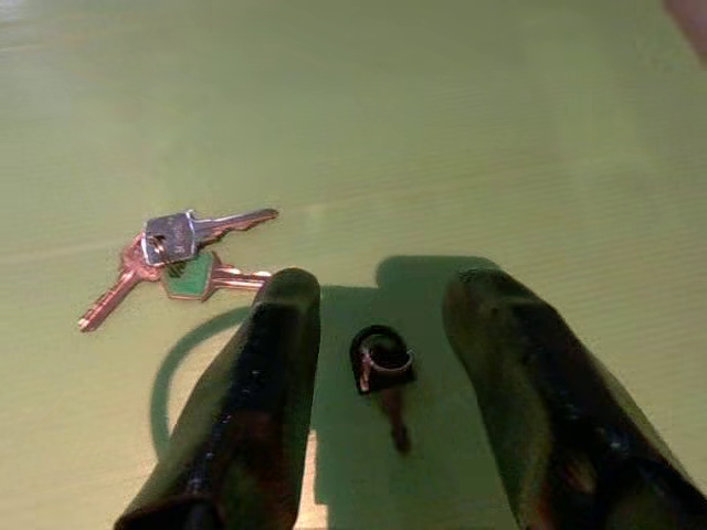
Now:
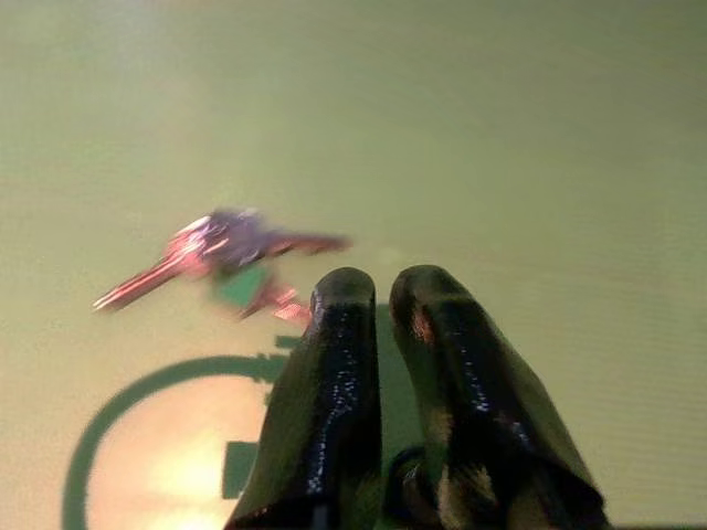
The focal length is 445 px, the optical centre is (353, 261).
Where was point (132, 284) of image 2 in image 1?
[102, 303]
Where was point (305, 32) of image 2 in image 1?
[177, 38]
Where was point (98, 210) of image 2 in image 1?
[52, 253]
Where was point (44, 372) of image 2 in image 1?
[58, 392]
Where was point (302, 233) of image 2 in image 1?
[227, 217]
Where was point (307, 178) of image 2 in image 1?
[218, 169]
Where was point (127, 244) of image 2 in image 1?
[87, 273]
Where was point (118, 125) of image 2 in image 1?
[42, 176]
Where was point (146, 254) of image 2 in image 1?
[105, 276]
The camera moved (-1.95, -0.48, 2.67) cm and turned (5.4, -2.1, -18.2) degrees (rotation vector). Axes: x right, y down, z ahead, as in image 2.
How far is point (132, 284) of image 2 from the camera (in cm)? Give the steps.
Match in image 1: (102, 303)
Lens distortion: small
Corrected for the turn = (102, 303) rotated by (-5.4, 2.1, 18.2) degrees = (115, 267)
Shift in x = 115 - 132 = -17 px
Pixels from centre = 115 - 353 = -238 px
Depth = (focal length × move right - pixels from centre × move ahead) / shift = (445 × (-1.95) - (-238) × 2.67) / (-17) = (-867.75 - (-635.46)) / (-17) = -232.29 / (-17) = 13.7 cm
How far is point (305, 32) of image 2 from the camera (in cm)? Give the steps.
Match in image 1: (177, 38)
Lens distortion: small
Corrected for the turn = (177, 38) rotated by (-5.4, 2.1, 18.2) degrees = (270, 52)
Shift in x = 270 - 305 = -35 px
Pixels from centre = 270 - 353 = -83 px
Depth = (focal length × move right - pixels from centre × move ahead) / shift = (445 × (-1.95) - (-83) × 2.67) / (-35) = (-867.75 - (-221.61)) / (-35) = -646.14 / (-35) = 18.5 cm
